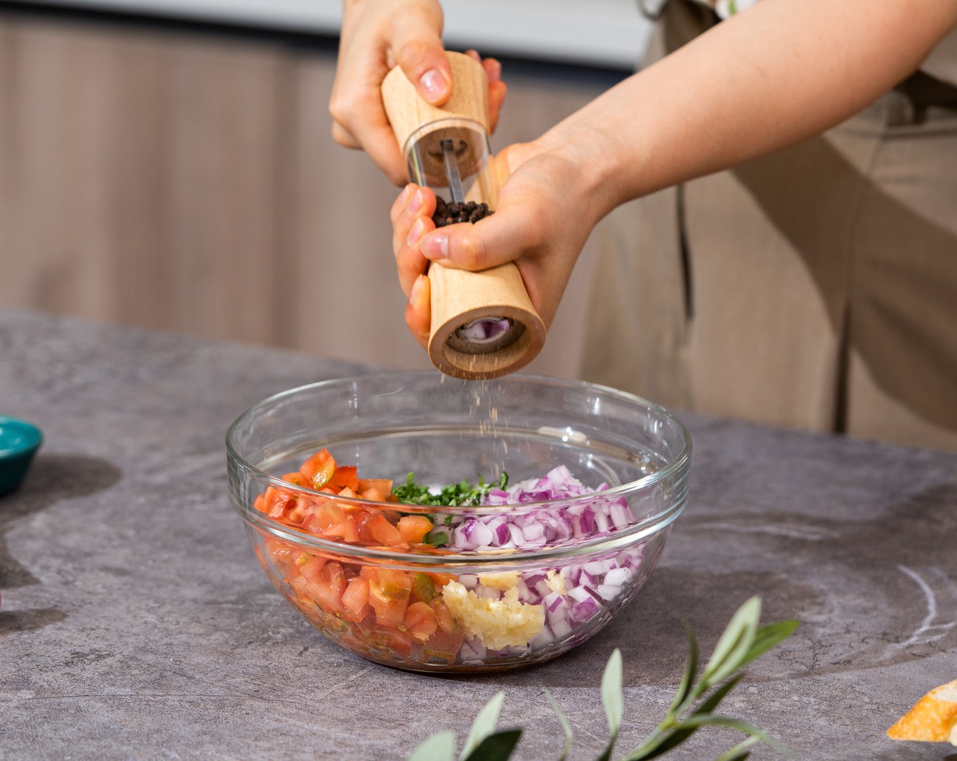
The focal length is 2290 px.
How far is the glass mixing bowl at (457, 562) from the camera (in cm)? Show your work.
Opposite edges: (229, 495), (687, 495)
Real span ≈ 19.6 cm
Span in pixels = 687 - 229 = 458 px
Depth = focal length * real span / span in pixels = 2290 * 19.6 / 458 = 98.0 cm
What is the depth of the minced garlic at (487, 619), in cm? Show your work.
Opposite edges: (442, 597), (544, 619)
Real span ≈ 4.4 cm
Span in pixels = sqrt((544 - 442)^2 + (619 - 597)^2) = 104 px
Depth = focal length * real span / span in pixels = 2290 * 4.4 / 104 = 96.9 cm
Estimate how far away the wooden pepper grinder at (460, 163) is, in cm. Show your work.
Opposite edges: (398, 66), (472, 380)
Real span ≈ 15.2 cm
Span in pixels = sqrt((472 - 398)^2 + (380 - 66)^2) = 323 px
Depth = focal length * real span / span in pixels = 2290 * 15.2 / 323 = 107.8 cm
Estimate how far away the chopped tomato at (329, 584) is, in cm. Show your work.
Opposite edges: (330, 562), (330, 612)
Real span ≈ 2.1 cm
Span in pixels = 612 - 562 = 50 px
Depth = focal length * real span / span in pixels = 2290 * 2.1 / 50 = 96.2 cm
